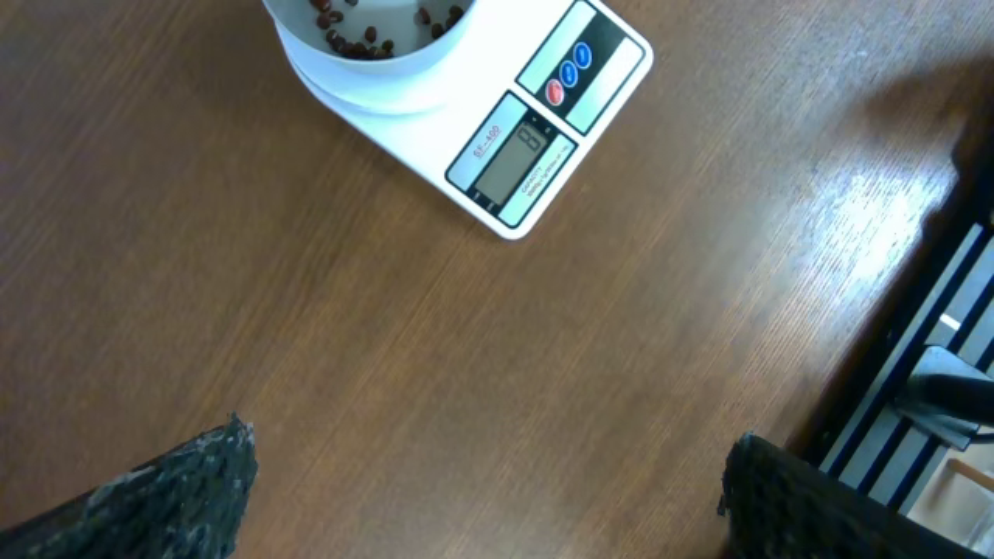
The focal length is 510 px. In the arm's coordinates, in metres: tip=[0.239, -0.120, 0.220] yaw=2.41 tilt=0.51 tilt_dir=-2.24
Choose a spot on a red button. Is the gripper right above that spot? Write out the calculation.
Red button: at (553, 87)
Going straight down, the gripper lands at: (508, 350)
Gap right in the image ≈ 0.027 m
Gap up in the image ≈ 0.164 m
Image right, in the arm's axes = (cos(yaw), sin(yaw)) = (cos(2.41), sin(2.41)) = (-0.744, 0.668)
Image up, in the arm's axes = (-sin(yaw), cos(yaw)) = (-0.668, -0.744)
Move = gap right × image right + gap up × image up = 0.027 × (-0.744, 0.668) + 0.164 × (-0.668, -0.744) = (-0.130, -0.104) m
Target = tip + move = (0.239, -0.120) + (-0.130, -0.104) = (0.109, -0.224) m
Distance to move = √((-0.130)² + (-0.104)²) = 0.166 m
Lined up (within 0.02 m)? 0.166 ≥ 0.02, so no
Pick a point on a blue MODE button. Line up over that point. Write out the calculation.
Blue MODE button: at (581, 52)
Going straight down, the gripper lands at: (508, 350)
Gap right in the image ≈ 0.044 m
Gap up in the image ≈ 0.186 m
Image right, in the arm's axes = (cos(yaw), sin(yaw)) = (cos(2.41), sin(2.41)) = (-0.744, 0.668)
Image up, in the arm's axes = (-sin(yaw), cos(yaw)) = (-0.668, -0.744)
Move = gap right × image right + gap up × image up = 0.044 × (-0.744, 0.668) + 0.186 × (-0.668, -0.744) = (-0.157, -0.109) m
Target = tip + move = (0.239, -0.120) + (-0.157, -0.109) = (0.082, -0.229) m
Distance to move = √((-0.157)² + (-0.109)²) = 0.191 m
Lined up before the move (within 0.02 m)? 0.191 ≥ 0.02, so no
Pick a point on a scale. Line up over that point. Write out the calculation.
Scale: at (491, 118)
Going straight down, the gripper lands at: (508, 350)
Gap right in the image ≈ -0.011 m
Gap up in the image ≈ 0.143 m
Image right, in the arm's axes = (cos(yaw), sin(yaw)) = (cos(2.41), sin(2.41)) = (-0.744, 0.668)
Image up, in the arm's axes = (-sin(yaw), cos(yaw)) = (-0.668, -0.744)
Move = gap right × image right + gap up × image up = -0.011 × (-0.744, 0.668) + 0.143 × (-0.668, -0.744) = (-0.087, -0.114) m
Target = tip + move = (0.239, -0.120) + (-0.087, -0.114) = (0.152, -0.234) m
Distance to move = √((-0.087)² + (-0.114)²) = 0.143 m
Lined up before the move (within 0.02 m)? 0.143 ≥ 0.02, so no
